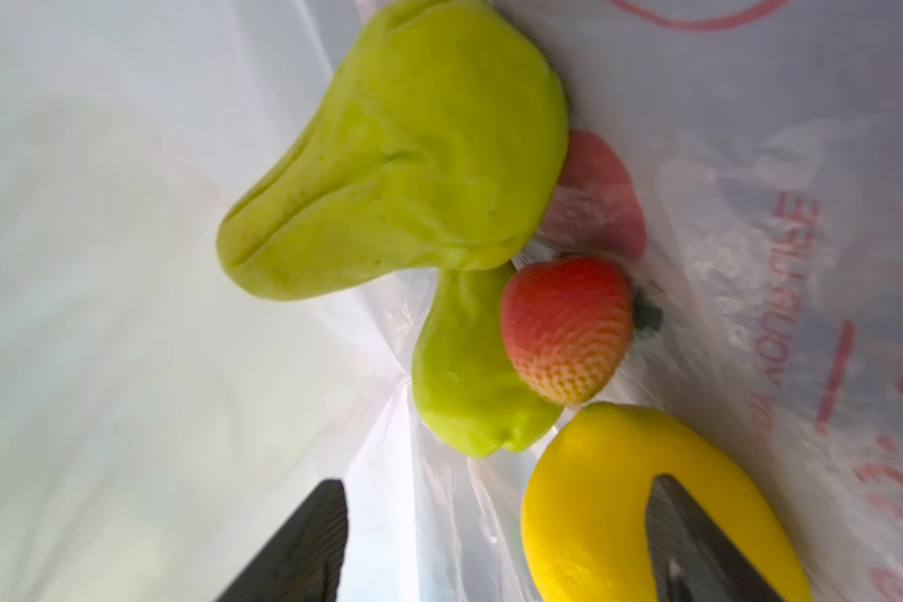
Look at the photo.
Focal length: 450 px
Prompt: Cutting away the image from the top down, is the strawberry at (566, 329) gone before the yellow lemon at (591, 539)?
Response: Yes.

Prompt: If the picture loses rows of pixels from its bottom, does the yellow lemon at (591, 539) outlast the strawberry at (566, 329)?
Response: No.

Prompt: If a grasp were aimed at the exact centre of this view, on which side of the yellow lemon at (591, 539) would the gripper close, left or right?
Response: Left.

